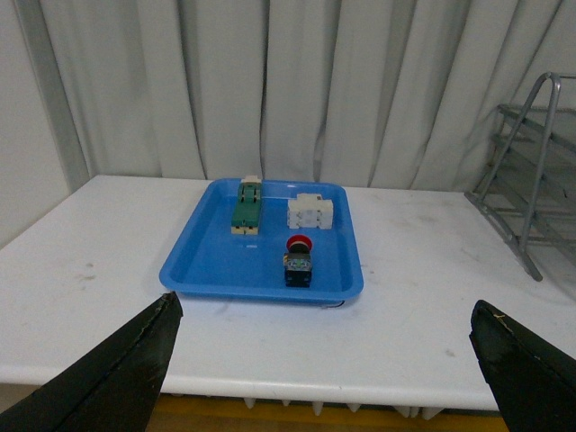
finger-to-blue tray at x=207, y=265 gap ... 43.8 cm
